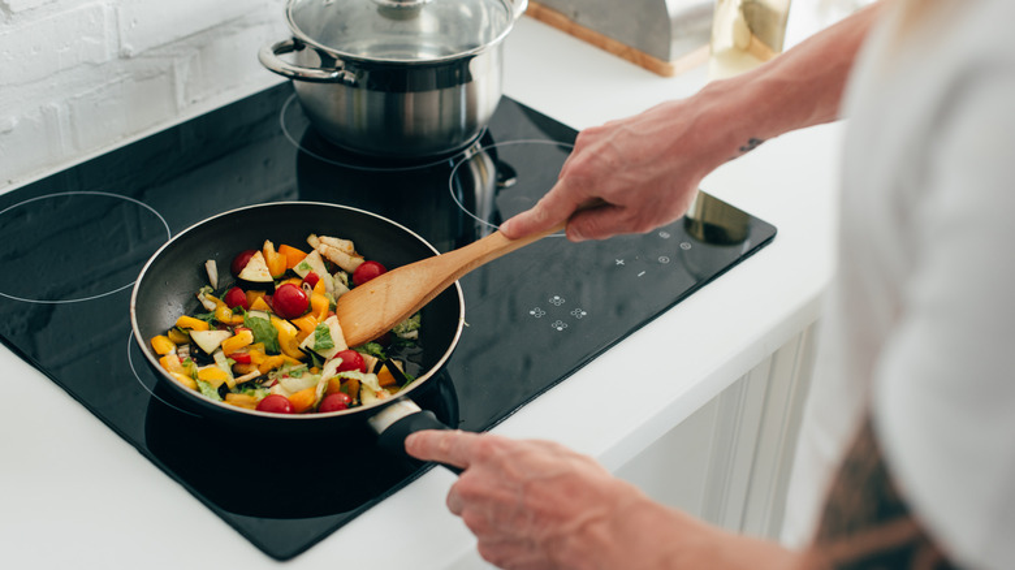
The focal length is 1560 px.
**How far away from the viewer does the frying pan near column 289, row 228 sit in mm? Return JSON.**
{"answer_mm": 1283}

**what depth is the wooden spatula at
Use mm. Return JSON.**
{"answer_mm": 1193}

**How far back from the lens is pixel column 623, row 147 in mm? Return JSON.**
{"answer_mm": 1201}

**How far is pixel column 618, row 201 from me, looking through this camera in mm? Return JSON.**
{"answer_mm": 1214}

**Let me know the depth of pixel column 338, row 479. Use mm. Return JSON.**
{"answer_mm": 1106}

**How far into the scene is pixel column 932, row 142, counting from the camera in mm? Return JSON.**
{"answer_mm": 772}

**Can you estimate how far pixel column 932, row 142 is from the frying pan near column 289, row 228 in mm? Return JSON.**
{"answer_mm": 643}

